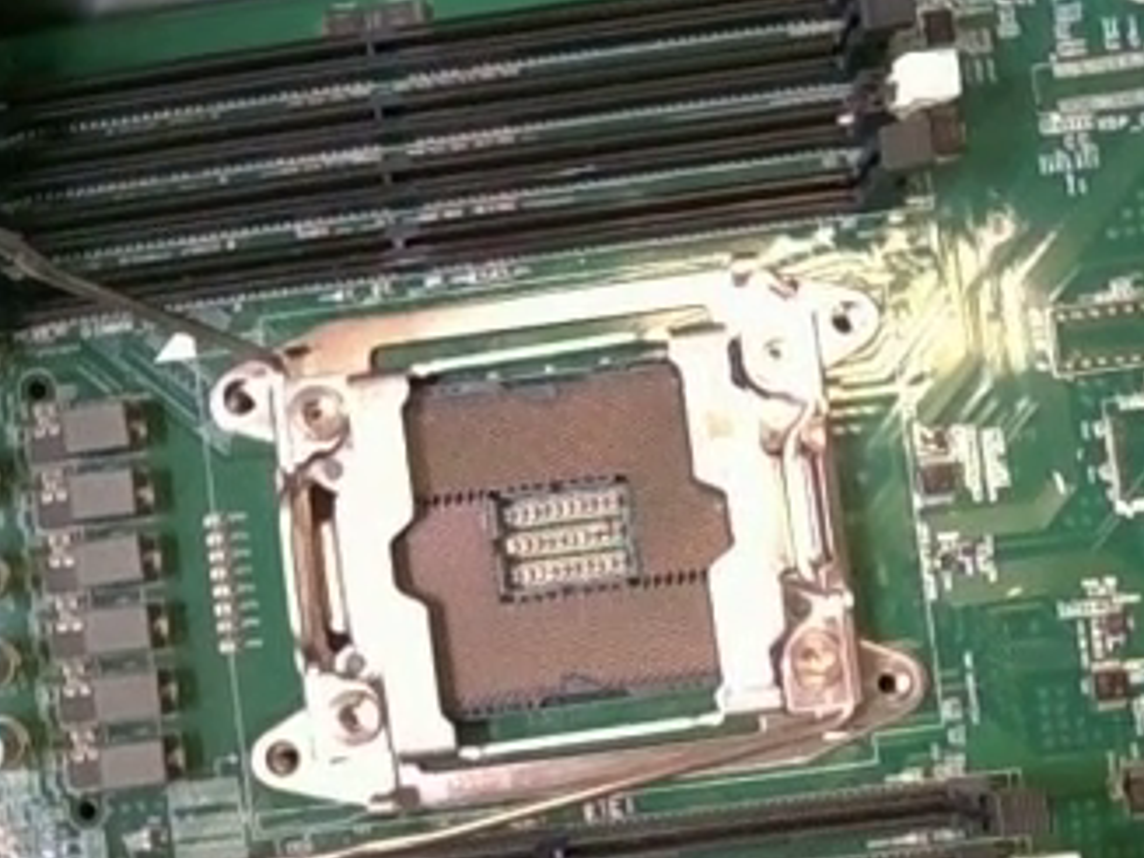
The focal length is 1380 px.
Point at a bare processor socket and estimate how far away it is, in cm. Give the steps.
Position in the image: (565, 523)
Edges: (289, 577), (838, 509)
Size in pixels = √((838 - 289)² + (577 - 509)²) = 553 px
Physical size ≈ 8.3 cm
Distance from the camera = focal length × physical size / size in pixels = 1380 × 8.3 / 553 = 20.7 cm
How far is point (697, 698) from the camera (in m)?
0.21
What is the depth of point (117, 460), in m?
0.21
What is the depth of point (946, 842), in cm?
20.8
